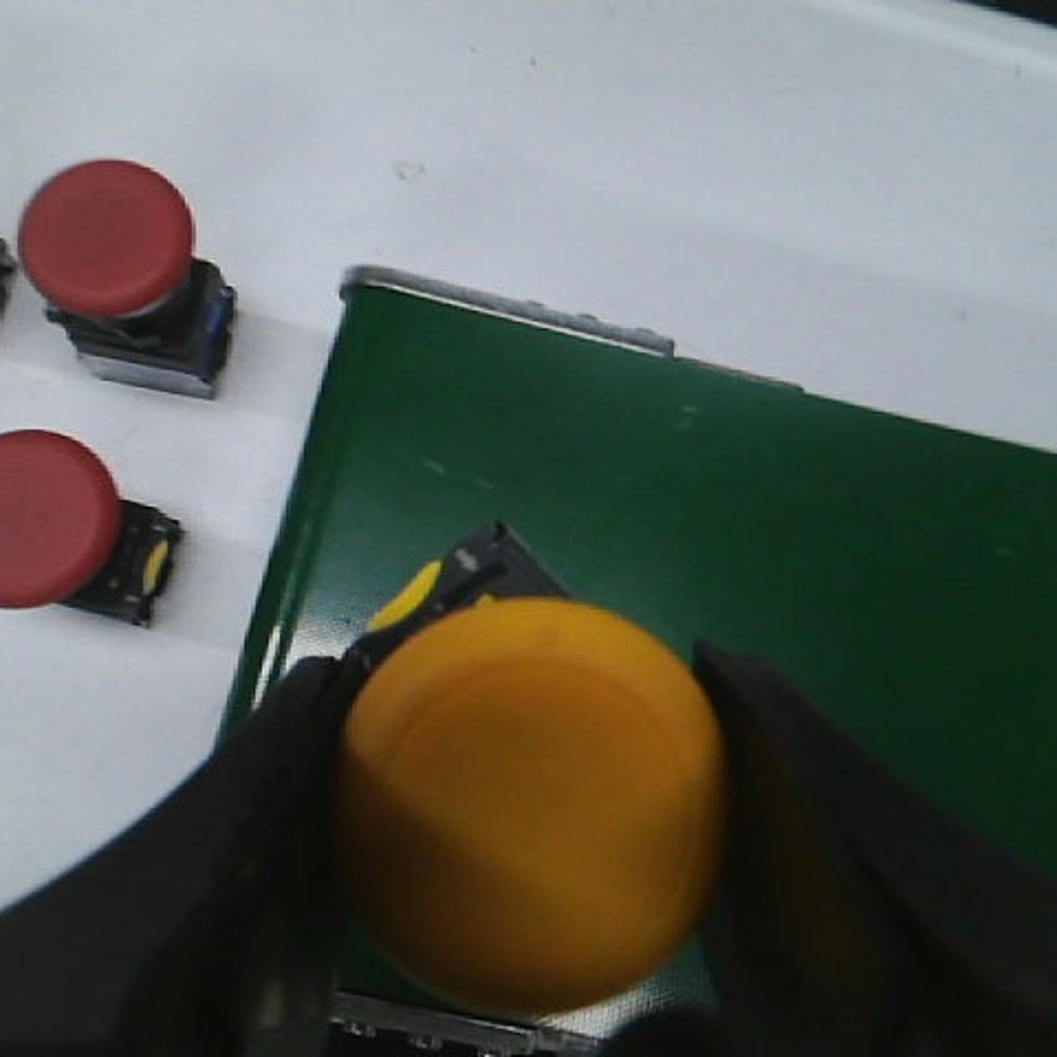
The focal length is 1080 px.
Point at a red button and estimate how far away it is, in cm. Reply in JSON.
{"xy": [106, 230], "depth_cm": 24.2}
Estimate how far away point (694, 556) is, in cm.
24.7
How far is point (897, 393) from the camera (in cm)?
33.6
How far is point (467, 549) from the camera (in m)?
0.158
